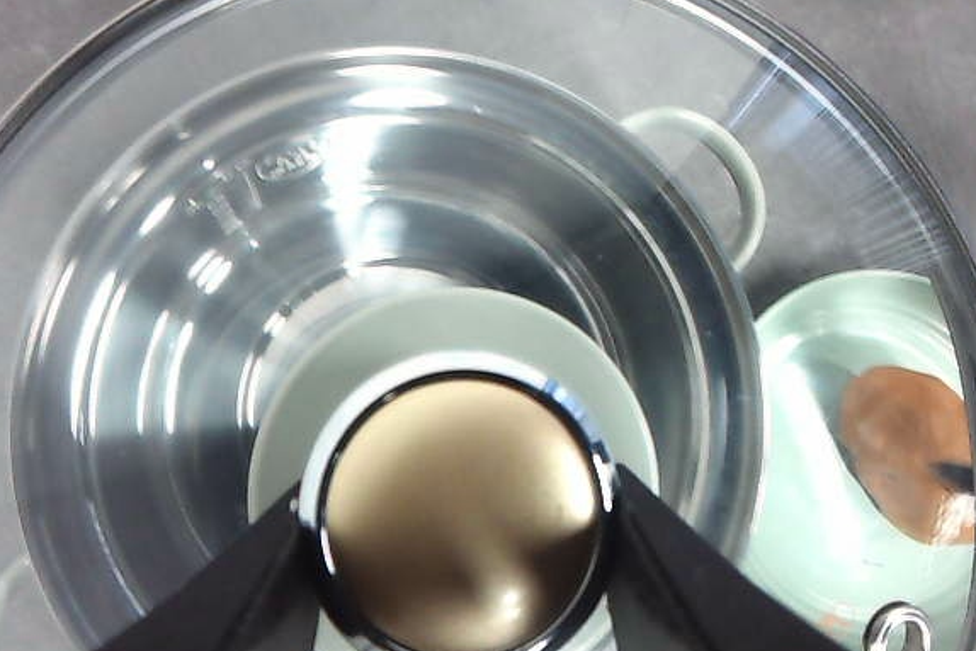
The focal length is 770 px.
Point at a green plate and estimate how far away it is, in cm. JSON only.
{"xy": [820, 498], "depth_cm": 40.1}
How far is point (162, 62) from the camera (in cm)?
16.9
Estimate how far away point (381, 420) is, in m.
0.109
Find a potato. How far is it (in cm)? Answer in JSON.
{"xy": [910, 449], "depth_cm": 38.7}
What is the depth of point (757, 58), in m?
0.174
